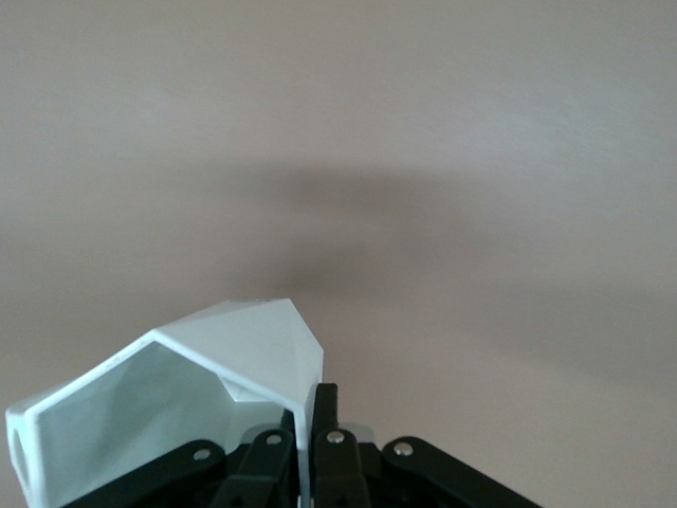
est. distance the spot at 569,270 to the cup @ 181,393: 11.5 inches
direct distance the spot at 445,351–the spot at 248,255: 8.1 inches
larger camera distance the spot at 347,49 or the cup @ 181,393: the spot at 347,49
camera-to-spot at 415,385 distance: 14.9 inches
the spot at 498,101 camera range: 12.2 inches
